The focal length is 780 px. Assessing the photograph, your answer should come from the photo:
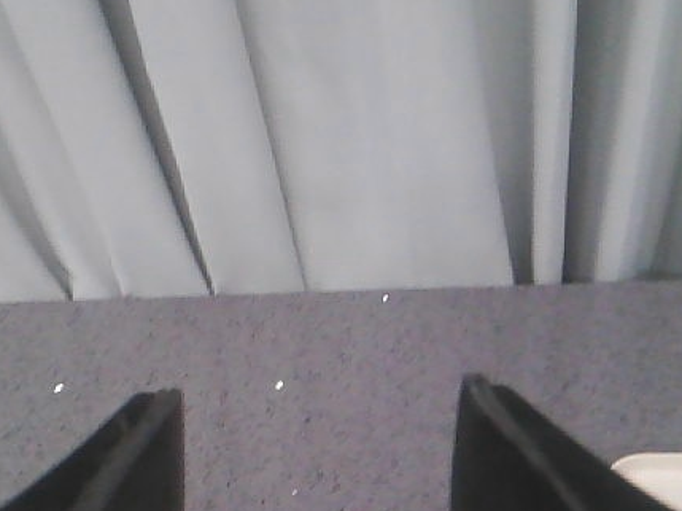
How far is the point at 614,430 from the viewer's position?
57.4 cm

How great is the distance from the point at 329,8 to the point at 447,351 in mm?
289

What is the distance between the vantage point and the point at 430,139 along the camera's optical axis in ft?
2.078

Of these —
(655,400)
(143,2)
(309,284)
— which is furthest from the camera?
(309,284)

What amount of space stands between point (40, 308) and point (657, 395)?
54.7cm

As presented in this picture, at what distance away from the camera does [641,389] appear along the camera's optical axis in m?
0.604

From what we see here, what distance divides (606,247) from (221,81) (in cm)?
36.9

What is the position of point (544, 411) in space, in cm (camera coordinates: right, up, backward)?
(15.3, -11.7, -59.4)

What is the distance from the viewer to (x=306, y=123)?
639mm

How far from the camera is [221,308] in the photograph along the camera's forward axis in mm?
721

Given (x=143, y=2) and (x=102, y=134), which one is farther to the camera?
(x=102, y=134)

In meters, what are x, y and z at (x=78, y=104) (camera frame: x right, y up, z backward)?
(-0.208, 0.119, -0.613)

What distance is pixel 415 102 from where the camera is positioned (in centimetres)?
61.5

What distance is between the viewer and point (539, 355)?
640 mm

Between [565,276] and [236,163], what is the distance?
1.075 feet

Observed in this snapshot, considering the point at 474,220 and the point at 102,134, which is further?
the point at 474,220

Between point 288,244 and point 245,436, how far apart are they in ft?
0.596

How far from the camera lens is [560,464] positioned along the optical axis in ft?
0.298

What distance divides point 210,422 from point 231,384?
0.041 meters

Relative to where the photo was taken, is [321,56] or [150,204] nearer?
[321,56]

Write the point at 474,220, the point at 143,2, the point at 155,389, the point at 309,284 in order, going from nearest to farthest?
the point at 143,2 → the point at 155,389 → the point at 474,220 → the point at 309,284

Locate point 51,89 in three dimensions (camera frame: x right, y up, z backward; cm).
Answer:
(-22.6, 12.9, -60.6)

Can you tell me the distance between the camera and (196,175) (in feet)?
2.126
